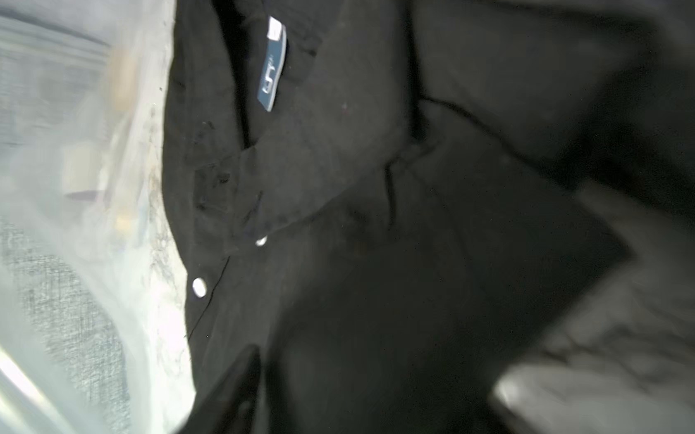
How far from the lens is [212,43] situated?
0.549 feet

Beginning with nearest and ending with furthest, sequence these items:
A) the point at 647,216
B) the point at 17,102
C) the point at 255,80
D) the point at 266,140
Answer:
1. the point at 647,216
2. the point at 266,140
3. the point at 255,80
4. the point at 17,102

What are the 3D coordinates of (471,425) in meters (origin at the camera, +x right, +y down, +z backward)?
(0.031, 0.049, -0.073)

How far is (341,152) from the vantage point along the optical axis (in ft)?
0.30

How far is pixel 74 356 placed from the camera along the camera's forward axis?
57.0 centimetres

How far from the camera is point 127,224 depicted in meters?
0.48

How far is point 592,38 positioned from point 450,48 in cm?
3.0

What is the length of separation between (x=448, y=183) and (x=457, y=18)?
0.133 feet

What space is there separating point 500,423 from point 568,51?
0.266 feet

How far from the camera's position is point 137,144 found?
0.43m

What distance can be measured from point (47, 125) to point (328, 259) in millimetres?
723

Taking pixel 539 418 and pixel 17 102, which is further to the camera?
pixel 17 102

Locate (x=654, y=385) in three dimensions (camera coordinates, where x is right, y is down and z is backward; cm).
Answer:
(6.8, 3.5, -6.4)

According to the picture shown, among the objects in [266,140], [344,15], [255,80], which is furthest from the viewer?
[255,80]

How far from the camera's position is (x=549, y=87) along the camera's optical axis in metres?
0.06

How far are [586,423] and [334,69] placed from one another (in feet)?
0.38

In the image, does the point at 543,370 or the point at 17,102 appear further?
the point at 17,102

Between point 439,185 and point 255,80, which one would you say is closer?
point 439,185

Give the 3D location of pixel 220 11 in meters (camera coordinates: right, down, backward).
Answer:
(-0.079, -0.118, -0.165)

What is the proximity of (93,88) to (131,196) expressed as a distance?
282 millimetres

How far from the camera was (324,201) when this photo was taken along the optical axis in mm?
102

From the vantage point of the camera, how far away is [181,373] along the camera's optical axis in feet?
1.11

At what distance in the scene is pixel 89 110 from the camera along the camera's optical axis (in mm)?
539
